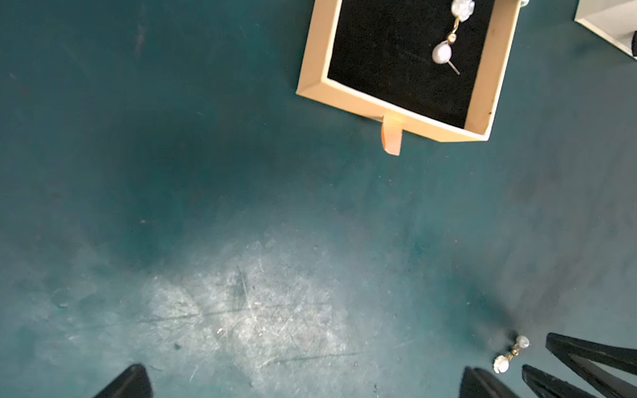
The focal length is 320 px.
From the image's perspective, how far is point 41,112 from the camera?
0.383 ft

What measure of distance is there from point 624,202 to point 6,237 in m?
0.38

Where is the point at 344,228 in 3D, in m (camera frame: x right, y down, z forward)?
(0.013, 0.015, 0.168)

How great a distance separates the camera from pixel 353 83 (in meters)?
0.14

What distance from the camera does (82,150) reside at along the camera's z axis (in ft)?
0.40

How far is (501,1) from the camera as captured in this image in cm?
15.4

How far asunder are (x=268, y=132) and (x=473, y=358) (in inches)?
7.52

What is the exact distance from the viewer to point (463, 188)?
194 millimetres

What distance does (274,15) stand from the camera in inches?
5.63

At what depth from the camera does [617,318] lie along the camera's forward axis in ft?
0.89

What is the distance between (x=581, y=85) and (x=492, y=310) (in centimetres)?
15.0

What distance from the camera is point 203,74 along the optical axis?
0.14 meters

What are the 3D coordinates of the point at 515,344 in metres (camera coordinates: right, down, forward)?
(0.138, 0.096, 0.228)

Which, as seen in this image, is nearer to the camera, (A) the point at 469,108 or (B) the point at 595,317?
(A) the point at 469,108

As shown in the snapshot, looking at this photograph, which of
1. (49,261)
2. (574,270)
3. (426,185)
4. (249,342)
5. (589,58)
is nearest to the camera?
(49,261)

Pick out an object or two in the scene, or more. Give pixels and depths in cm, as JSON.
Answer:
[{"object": "tan drawer", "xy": [311, 50], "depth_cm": 14.2}]

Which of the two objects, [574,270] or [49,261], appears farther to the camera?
[574,270]

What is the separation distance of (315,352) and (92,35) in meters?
0.17
